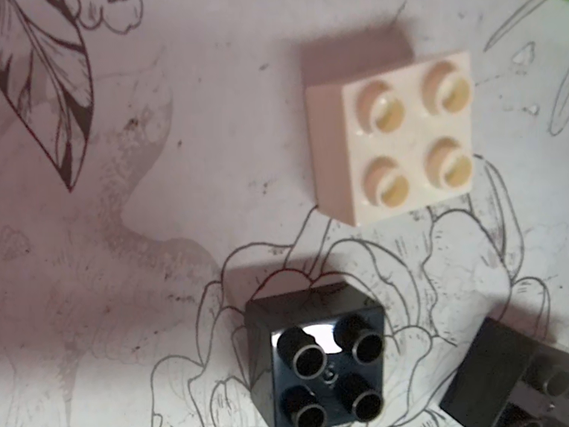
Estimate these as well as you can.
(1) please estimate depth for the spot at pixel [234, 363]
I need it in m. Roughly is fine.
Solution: 0.15
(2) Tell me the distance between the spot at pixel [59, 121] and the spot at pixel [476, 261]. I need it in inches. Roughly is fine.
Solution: 5
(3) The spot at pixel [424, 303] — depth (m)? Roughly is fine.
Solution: 0.17
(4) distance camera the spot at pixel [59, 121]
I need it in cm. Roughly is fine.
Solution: 12
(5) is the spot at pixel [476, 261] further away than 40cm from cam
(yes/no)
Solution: No
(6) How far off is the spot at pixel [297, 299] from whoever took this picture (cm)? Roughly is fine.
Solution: 14
